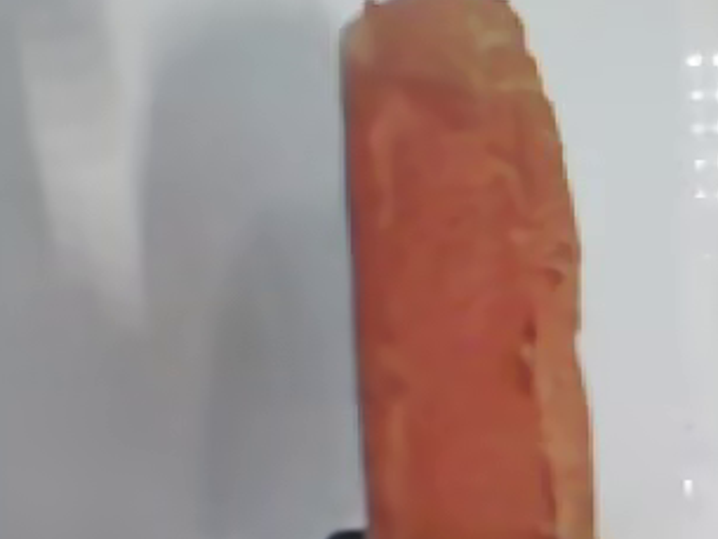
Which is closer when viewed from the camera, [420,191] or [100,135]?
[420,191]

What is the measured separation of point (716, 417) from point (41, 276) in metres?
0.156

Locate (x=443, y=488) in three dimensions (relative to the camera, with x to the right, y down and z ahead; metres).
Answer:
(0.006, 0.016, 0.085)

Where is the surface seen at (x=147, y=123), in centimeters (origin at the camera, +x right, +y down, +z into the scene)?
(-3.3, -2.3, 18.4)

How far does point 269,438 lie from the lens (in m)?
0.199

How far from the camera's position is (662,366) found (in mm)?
247

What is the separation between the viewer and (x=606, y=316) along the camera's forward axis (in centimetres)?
23.7

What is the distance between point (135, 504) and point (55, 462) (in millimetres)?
15

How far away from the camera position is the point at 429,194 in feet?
0.287

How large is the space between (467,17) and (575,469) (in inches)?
1.49

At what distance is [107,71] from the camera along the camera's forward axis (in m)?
0.180

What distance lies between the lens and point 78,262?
18.0cm

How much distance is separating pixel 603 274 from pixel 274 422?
0.079 m

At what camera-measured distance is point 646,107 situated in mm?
238

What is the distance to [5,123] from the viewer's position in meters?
0.173

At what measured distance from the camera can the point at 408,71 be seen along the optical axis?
0.092 meters

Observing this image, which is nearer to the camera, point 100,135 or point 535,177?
point 535,177

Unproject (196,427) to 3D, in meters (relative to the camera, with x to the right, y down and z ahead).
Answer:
(-0.027, 0.026, 0.192)

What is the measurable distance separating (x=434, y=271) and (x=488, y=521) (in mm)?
19

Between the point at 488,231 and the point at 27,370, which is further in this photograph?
the point at 27,370

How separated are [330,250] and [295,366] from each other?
0.021m
